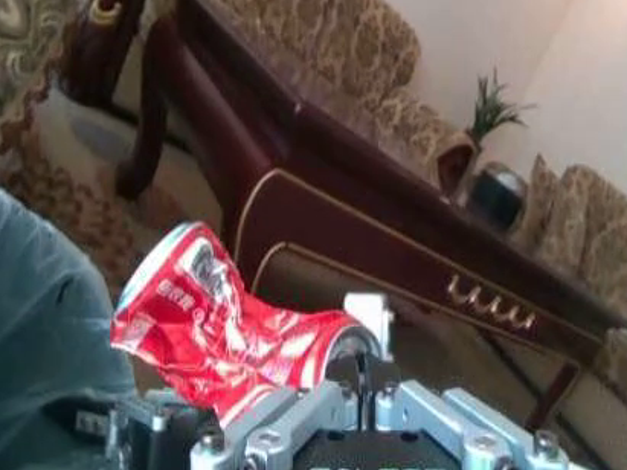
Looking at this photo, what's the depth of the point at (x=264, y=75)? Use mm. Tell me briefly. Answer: The distance from the camera to the point at (x=264, y=75) is 871 mm.
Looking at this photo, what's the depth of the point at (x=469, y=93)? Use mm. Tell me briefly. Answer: The distance from the camera to the point at (x=469, y=93) is 3773 mm.
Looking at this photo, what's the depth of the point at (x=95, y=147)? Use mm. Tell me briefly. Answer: The distance from the camera to the point at (x=95, y=147) is 1568 mm.
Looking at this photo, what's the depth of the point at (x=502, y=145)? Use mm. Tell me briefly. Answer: The distance from the camera to the point at (x=502, y=145) is 4022 mm.
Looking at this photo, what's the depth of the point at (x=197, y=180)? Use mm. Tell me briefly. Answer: The distance from the camera to the point at (x=197, y=180) is 1867 mm.
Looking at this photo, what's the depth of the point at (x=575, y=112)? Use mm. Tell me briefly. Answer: The distance from the camera to the point at (x=575, y=112) is 3764 mm.
